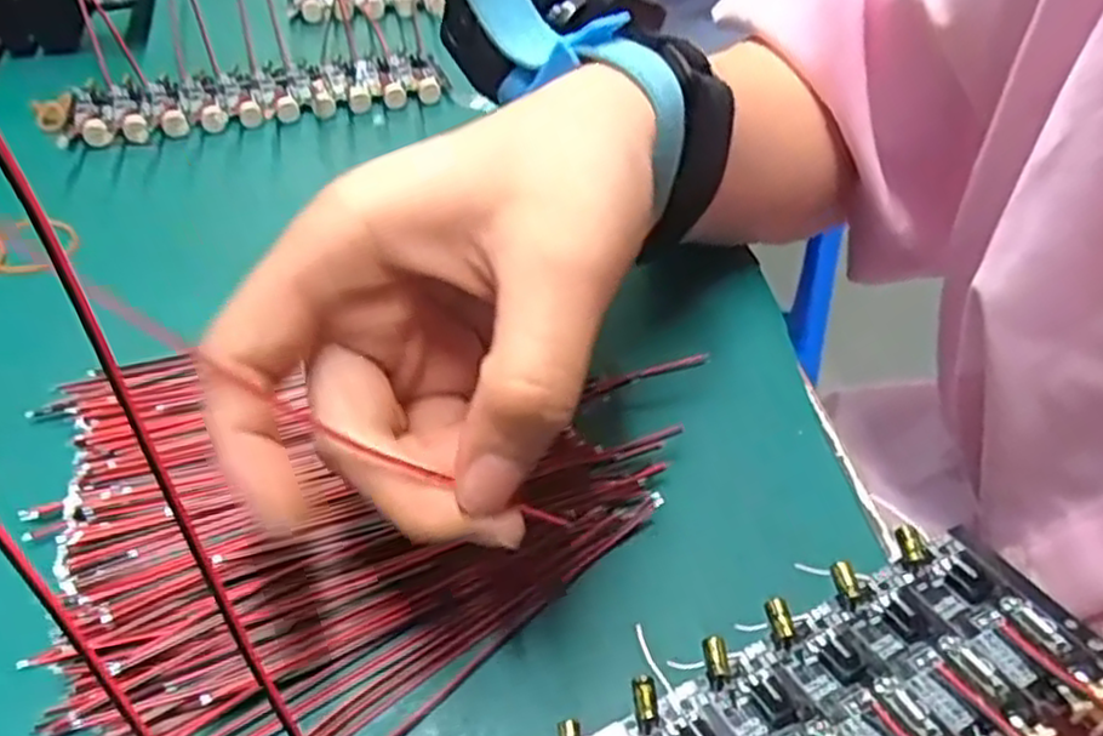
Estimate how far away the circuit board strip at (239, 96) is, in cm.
37.3
